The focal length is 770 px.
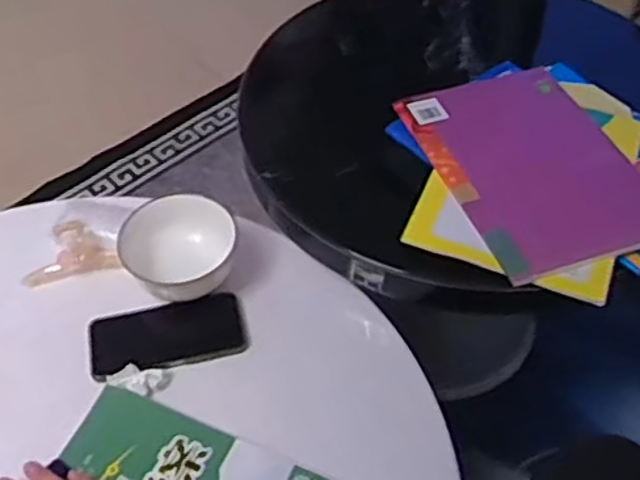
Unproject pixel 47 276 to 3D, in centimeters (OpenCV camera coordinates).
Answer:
(-32.0, 4.2, 90.6)

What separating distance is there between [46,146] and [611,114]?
1.167 metres

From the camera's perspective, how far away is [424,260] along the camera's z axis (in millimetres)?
808

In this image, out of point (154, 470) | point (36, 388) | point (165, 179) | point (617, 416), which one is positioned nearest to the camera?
point (154, 470)

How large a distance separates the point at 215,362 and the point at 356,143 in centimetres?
30.9

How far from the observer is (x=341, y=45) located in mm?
1054

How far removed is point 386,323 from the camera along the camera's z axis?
84.7cm

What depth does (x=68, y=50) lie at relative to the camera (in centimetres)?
167.9

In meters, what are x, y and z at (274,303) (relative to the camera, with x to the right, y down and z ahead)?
(-0.050, 0.070, 0.852)

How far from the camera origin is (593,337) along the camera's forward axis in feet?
4.274

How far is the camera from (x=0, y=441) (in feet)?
2.659

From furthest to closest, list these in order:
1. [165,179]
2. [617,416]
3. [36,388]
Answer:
[165,179]
[617,416]
[36,388]

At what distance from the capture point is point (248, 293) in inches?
33.93

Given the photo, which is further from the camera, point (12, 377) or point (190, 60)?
point (190, 60)

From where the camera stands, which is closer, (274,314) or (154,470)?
(154,470)

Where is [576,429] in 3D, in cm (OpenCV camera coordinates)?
(42.9, 31.7, 130.6)

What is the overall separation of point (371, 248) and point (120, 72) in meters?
0.998

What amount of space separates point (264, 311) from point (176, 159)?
0.867m

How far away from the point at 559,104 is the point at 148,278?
0.545 metres

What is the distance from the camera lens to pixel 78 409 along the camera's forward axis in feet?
2.715

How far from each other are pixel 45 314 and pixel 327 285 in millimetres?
318

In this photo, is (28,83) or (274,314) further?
(28,83)

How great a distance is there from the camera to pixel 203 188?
5.180 feet
